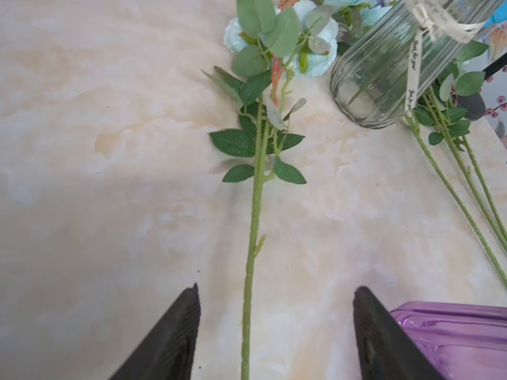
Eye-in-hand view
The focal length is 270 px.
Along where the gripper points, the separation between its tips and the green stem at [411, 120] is twenty-eight centimetres.
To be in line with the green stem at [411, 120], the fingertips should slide eighteen centimetres right.
